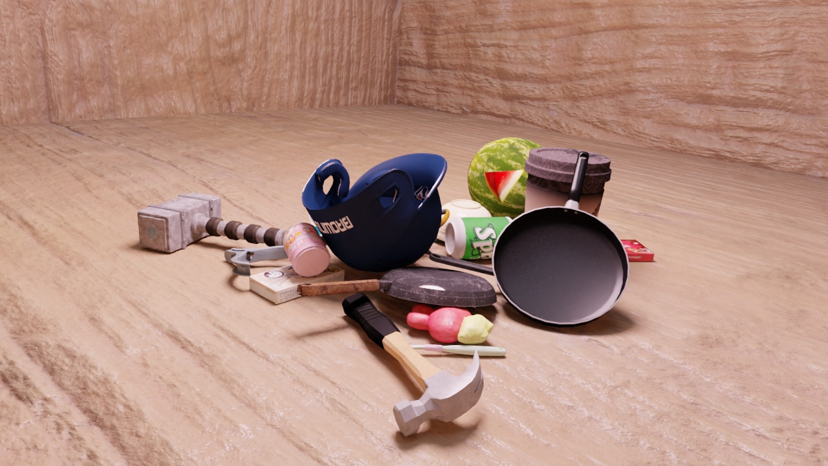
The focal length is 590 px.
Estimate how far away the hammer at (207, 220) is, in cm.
118.8
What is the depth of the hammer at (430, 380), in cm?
81.8
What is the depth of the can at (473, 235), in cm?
123.5
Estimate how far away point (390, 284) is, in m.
0.942
